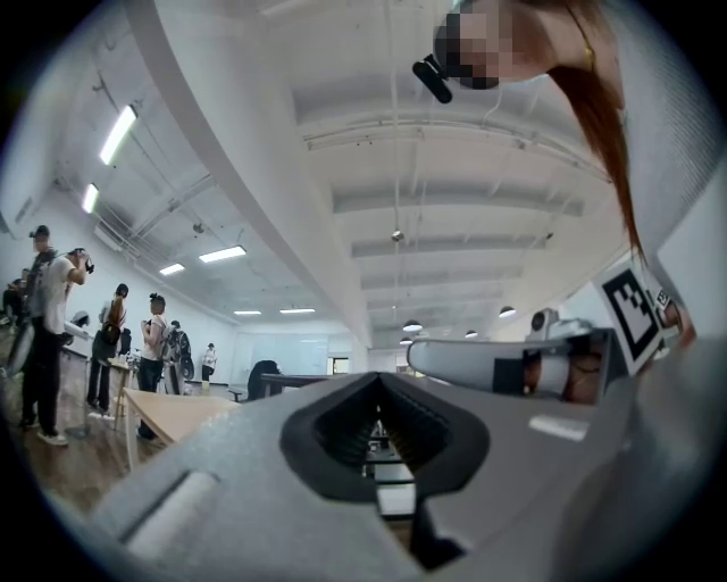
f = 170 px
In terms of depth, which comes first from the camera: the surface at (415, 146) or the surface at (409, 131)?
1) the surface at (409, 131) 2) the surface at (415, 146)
1
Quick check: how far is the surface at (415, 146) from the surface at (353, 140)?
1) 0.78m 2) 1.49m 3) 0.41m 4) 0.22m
1
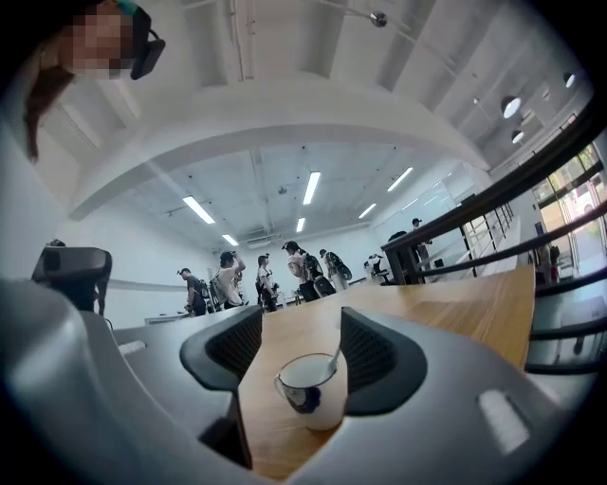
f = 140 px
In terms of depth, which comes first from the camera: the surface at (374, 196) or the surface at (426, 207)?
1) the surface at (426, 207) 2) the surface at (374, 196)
1
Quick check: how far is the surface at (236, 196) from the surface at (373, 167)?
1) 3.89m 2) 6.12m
1
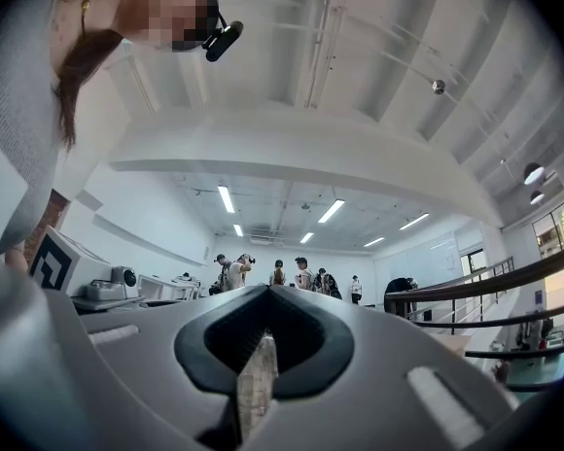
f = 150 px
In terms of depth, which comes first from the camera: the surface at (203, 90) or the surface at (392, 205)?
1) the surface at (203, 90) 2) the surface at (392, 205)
1
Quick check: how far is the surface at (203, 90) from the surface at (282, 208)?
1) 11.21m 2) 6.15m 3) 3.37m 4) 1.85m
3
